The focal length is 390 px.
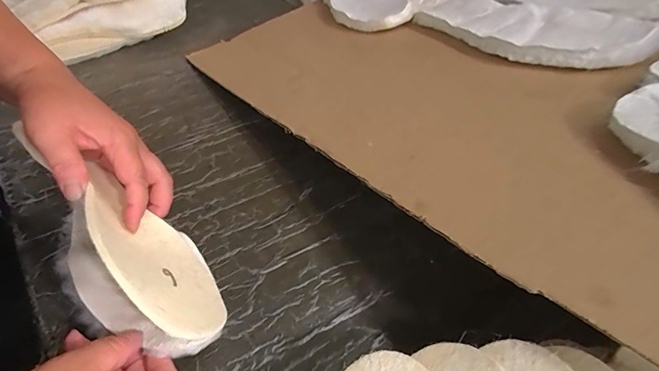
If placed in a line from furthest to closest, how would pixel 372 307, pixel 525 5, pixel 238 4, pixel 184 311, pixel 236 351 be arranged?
pixel 238 4 → pixel 525 5 → pixel 372 307 → pixel 236 351 → pixel 184 311

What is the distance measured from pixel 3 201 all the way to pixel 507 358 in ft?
1.50

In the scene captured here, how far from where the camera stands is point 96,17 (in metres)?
0.59

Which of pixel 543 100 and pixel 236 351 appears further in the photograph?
pixel 543 100

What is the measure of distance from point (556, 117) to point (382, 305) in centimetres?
21.2

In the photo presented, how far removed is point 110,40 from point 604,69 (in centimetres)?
64.3

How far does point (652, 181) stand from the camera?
0.855 ft

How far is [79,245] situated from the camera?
31.6cm

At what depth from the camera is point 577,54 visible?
37.4cm

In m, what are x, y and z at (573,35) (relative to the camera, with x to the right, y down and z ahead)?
(0.230, -0.141, 0.397)

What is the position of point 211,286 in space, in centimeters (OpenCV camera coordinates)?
(-9.6, 8.2, 30.4)

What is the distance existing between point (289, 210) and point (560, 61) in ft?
0.96

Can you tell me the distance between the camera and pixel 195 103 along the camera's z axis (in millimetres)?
525

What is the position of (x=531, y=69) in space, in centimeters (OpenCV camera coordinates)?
(19.3, -11.0, 39.8)

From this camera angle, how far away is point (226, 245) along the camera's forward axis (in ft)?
1.20

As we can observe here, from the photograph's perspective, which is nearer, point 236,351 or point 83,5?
point 236,351

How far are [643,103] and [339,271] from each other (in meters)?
0.26

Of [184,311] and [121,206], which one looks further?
[121,206]

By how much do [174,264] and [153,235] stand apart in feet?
0.12

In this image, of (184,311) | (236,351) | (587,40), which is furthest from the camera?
(587,40)

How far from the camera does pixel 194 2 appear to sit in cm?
73.3

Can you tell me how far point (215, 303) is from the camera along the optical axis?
28.8cm

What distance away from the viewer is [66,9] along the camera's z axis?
0.57 meters
